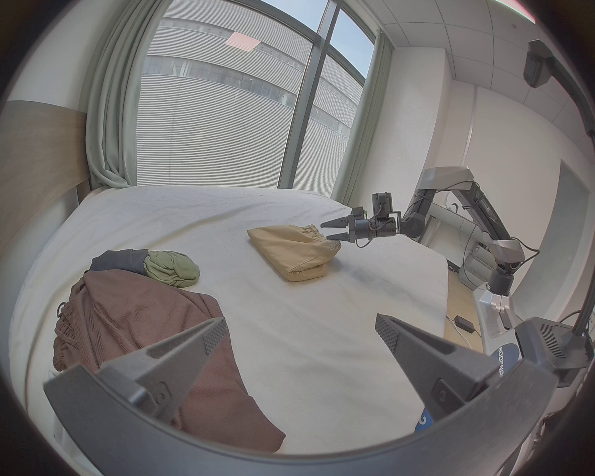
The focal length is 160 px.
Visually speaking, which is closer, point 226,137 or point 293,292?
point 293,292

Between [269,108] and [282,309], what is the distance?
5.083 feet

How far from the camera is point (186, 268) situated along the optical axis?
0.302 m

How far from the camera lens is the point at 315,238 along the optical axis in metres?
0.539

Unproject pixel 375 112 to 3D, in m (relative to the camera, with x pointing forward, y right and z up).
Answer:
(1.617, 1.011, 1.628)

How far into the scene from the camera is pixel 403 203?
1759 millimetres

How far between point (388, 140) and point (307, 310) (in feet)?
7.503

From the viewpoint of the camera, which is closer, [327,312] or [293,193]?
[327,312]

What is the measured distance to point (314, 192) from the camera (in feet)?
5.802

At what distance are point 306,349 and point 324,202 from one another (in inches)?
49.06

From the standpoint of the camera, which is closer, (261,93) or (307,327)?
(307,327)

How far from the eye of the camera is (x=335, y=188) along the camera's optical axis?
196.2 cm

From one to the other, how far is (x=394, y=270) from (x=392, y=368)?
42.3cm

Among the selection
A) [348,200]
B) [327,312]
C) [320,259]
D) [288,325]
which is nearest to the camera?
[288,325]

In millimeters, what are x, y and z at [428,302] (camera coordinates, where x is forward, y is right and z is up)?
(432, 449, -222)

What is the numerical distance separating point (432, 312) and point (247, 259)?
60.3 cm

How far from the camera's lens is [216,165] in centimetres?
113.4

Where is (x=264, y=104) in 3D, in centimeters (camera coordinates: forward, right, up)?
(111.8, -27.9, 114.2)

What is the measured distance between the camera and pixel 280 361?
22.0 cm

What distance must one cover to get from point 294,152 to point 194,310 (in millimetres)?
1539

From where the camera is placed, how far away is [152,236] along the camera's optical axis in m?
0.379

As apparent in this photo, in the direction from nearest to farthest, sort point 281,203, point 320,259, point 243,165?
1. point 320,259
2. point 281,203
3. point 243,165

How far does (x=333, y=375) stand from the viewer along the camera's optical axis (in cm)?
21.2
